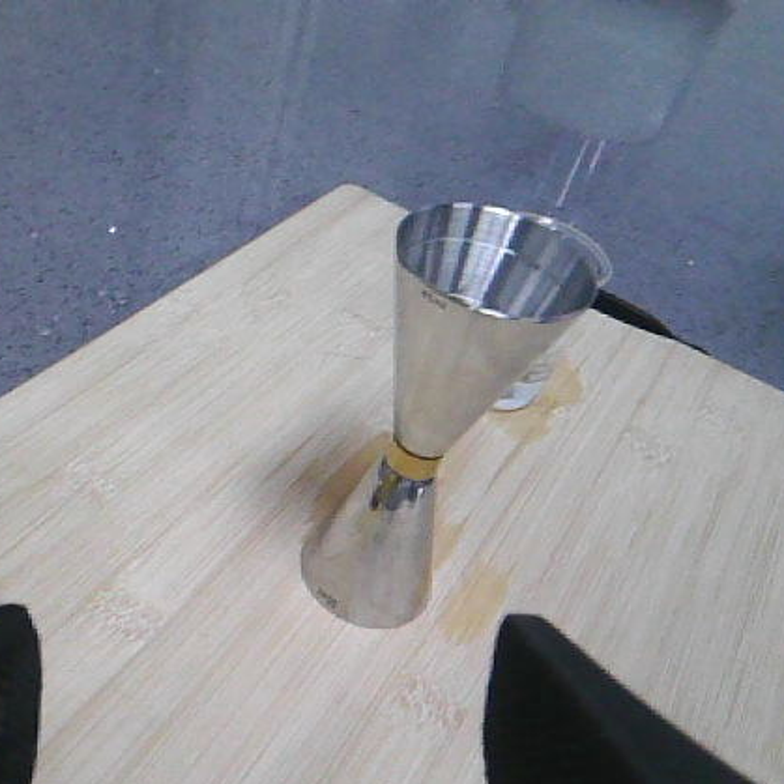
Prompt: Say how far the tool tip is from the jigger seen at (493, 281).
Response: 5.6 inches

